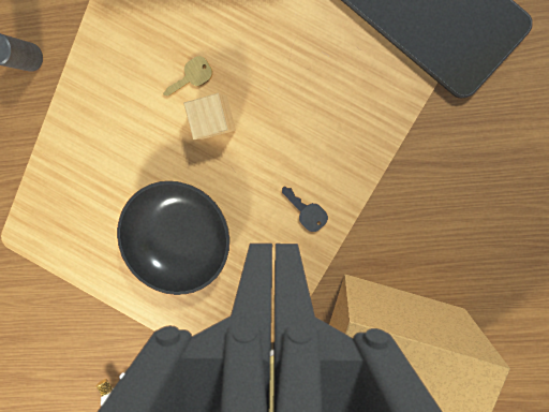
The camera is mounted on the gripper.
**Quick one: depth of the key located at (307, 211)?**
about 0.358 m

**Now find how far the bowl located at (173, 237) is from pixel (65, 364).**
about 0.186 m

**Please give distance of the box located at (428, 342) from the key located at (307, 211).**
about 0.141 m

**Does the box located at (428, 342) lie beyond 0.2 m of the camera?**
yes

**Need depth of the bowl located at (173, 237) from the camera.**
about 0.378 m

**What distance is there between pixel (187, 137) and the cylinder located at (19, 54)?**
about 0.151 m

